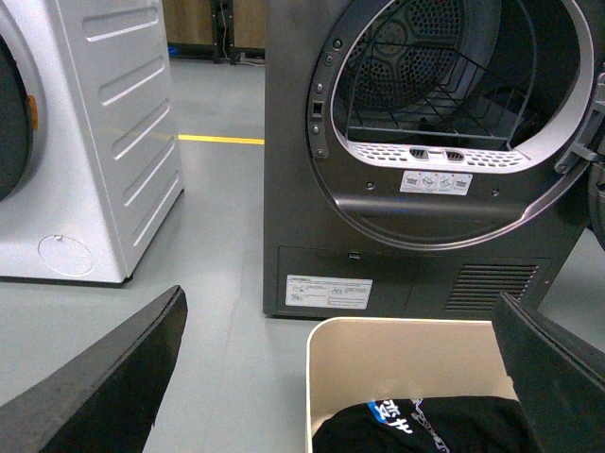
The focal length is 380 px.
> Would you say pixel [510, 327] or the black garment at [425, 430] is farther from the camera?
The black garment at [425, 430].
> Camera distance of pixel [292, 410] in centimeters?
63.3cm.
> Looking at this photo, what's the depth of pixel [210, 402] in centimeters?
63.9cm.
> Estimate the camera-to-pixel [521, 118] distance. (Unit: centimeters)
70.8cm.
